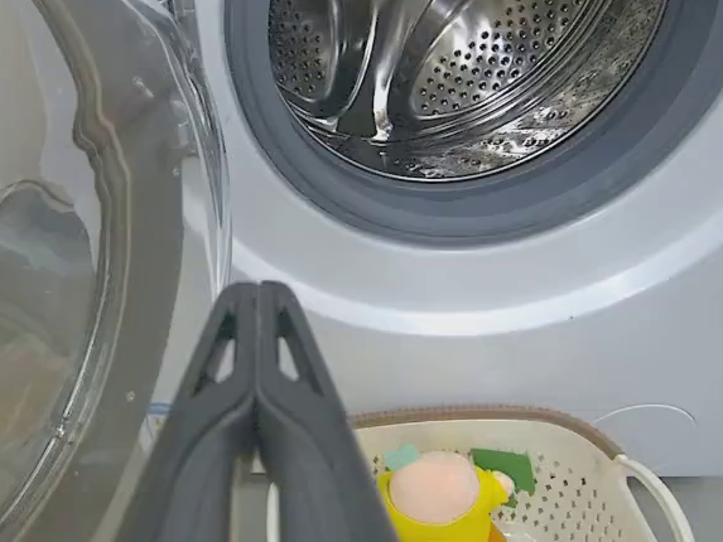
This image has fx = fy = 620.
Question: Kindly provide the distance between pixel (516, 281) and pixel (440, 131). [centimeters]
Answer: I'd say 37.8 centimeters.

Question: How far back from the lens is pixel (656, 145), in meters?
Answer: It's roughly 0.475 meters from the lens.

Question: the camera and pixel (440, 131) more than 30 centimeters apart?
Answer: Yes.

